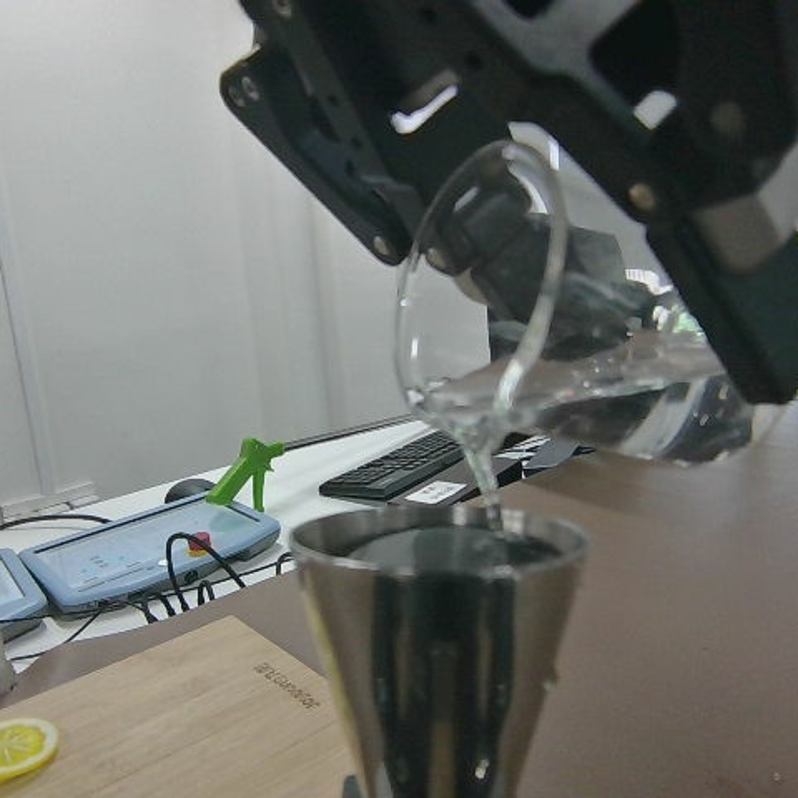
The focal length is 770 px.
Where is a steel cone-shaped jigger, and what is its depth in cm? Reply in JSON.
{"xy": [439, 614], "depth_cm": 10.7}
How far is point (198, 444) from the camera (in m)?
2.815
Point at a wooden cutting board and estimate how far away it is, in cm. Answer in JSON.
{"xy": [213, 714], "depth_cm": 49.3}
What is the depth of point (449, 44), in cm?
11.9
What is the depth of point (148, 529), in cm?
108.7
